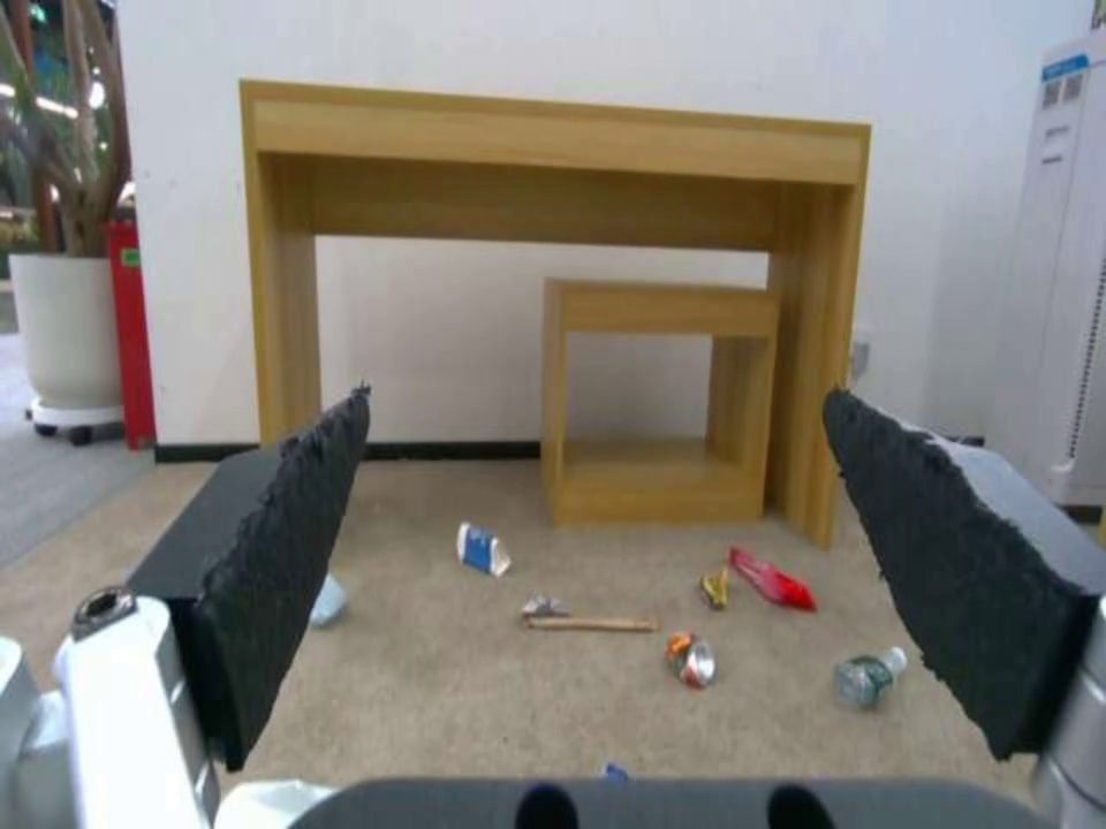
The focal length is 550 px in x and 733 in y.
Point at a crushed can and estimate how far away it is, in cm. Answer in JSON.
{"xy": [482, 550], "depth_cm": 122.2}
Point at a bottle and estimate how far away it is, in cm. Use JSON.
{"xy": [862, 677], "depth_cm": 88.3}
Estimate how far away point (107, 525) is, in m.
1.361
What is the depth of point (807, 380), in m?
1.430
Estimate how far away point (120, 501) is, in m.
1.483
